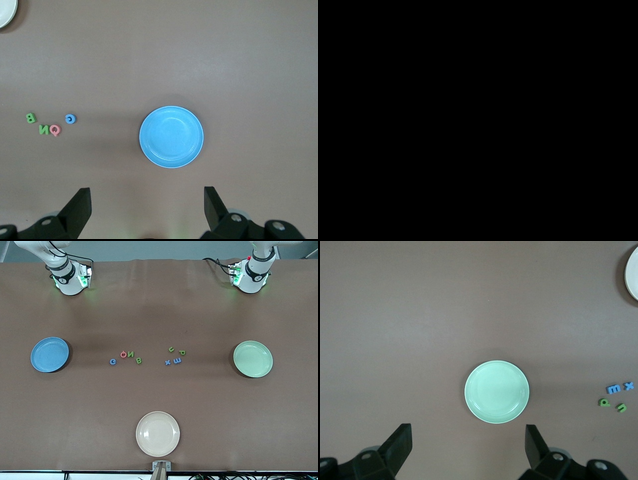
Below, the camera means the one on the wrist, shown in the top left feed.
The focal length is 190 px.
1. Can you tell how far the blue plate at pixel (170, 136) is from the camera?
61.4 centimetres
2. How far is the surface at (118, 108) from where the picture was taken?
61.2 centimetres
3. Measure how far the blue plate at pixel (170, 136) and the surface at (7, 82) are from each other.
55.6 centimetres
